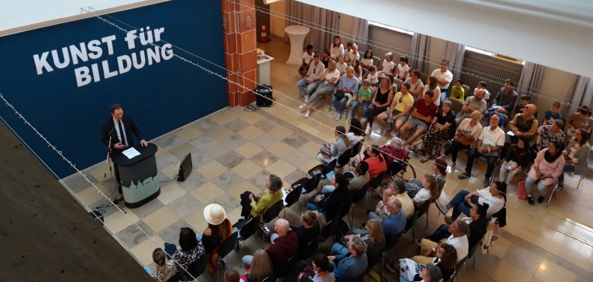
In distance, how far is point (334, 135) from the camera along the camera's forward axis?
820 centimetres

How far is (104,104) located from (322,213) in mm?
3805

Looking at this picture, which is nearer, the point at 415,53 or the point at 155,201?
the point at 155,201

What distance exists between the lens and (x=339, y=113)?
28.6 feet

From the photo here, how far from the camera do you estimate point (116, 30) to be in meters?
6.69

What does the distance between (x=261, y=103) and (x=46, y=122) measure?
3.87 m

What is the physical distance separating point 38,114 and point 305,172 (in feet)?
12.7

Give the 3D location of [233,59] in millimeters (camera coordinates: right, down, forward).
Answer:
(-1173, -1506, 8422)

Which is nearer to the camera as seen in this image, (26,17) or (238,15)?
(26,17)

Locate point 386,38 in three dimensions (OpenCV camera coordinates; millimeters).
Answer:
(2026, -2302, 10273)

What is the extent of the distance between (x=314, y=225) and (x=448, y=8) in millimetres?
2653

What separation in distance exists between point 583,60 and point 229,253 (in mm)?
4209

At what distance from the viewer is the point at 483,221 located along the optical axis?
4977mm

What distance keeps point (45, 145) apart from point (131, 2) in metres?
2.39

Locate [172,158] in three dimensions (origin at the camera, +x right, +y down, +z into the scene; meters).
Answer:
(-2.01, 0.29, 7.39)

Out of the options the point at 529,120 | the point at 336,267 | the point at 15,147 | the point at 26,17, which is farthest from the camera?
the point at 529,120

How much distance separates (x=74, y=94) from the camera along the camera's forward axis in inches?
257

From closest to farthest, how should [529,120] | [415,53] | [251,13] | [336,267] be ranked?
1. [336,267]
2. [529,120]
3. [251,13]
4. [415,53]

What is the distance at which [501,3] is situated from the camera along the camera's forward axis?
13.9 ft

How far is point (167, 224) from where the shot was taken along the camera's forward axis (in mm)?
6059

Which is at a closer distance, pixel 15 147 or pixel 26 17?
pixel 15 147

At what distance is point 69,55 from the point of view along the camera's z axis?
6.27 meters

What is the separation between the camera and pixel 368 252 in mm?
4672
